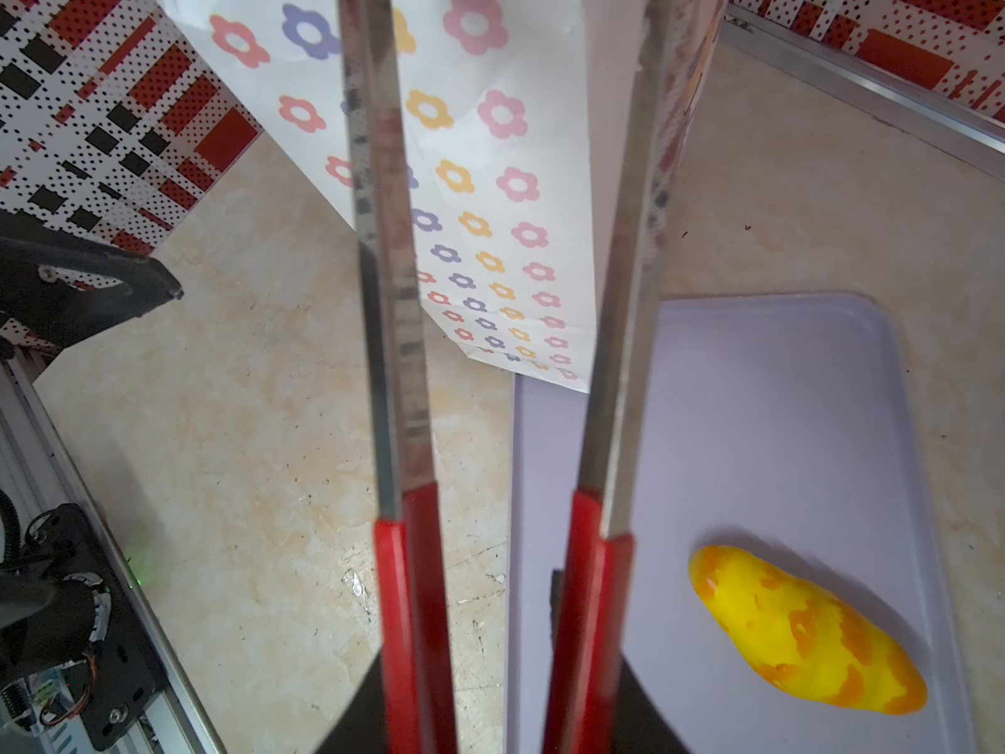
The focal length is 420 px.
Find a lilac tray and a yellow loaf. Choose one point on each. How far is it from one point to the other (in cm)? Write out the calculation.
Lilac tray: at (778, 467), depth: about 29.7 cm
Yellow loaf: at (803, 637), depth: about 24.3 cm
Difference across the image: about 8.3 cm
Depth difference = 29.7 - 24.3 = 5.4 cm
Distance = sqrt(difference across the image^2 + depth difference^2) = sqrt(8.3^2 + 5.4^2) = 9.9 cm
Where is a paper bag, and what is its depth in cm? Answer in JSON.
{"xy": [514, 71], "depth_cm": 10.3}
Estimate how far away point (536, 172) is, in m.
0.131
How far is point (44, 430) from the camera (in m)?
0.445
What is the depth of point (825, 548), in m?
0.282
